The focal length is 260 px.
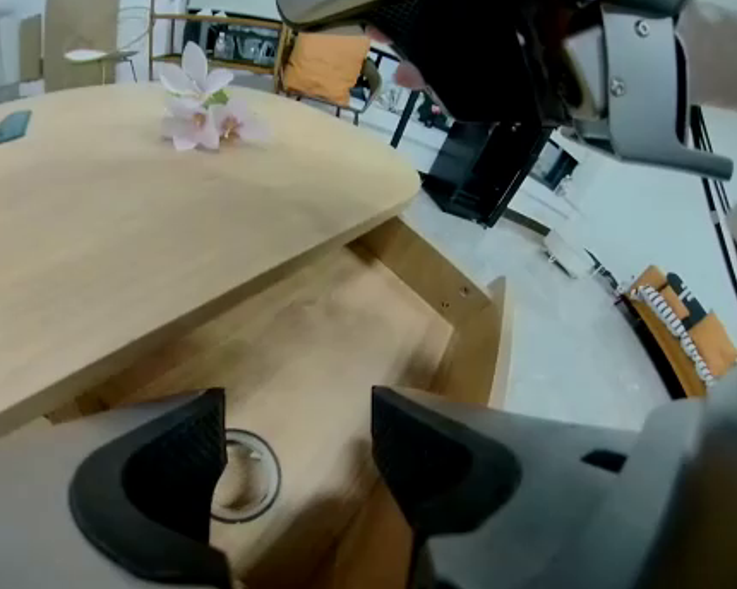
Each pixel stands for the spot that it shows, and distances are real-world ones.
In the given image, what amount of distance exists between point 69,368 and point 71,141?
0.687 ft

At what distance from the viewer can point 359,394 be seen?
22.0cm

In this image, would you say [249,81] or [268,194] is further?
[249,81]

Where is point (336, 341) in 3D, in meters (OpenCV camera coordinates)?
(-0.028, 0.044, 0.241)

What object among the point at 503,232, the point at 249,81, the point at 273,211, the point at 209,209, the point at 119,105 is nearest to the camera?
the point at 209,209

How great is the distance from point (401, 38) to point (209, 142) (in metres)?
0.161

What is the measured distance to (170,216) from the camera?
0.102 meters

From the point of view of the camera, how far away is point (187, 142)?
15.0 cm

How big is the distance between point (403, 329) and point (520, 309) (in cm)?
114.7

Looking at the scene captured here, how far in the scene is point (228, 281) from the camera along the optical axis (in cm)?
9.5

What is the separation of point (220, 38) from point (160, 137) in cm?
180.8

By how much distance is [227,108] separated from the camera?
160 millimetres

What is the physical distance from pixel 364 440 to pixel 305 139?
30.8 centimetres

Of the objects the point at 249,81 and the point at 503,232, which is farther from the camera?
the point at 503,232

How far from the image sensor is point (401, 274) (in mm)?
336

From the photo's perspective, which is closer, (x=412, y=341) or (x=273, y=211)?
(x=273, y=211)

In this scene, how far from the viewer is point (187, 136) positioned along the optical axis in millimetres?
148

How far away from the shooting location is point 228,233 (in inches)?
4.44

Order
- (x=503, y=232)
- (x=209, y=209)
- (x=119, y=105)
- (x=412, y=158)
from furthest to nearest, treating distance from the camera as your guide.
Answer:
(x=503, y=232), (x=412, y=158), (x=119, y=105), (x=209, y=209)

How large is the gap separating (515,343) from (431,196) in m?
1.148

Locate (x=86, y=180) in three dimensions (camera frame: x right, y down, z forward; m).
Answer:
(-0.162, -0.065, 0.086)

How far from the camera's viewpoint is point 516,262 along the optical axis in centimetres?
160.3

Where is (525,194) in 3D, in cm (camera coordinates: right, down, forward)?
(139.6, -81.9, 210.5)
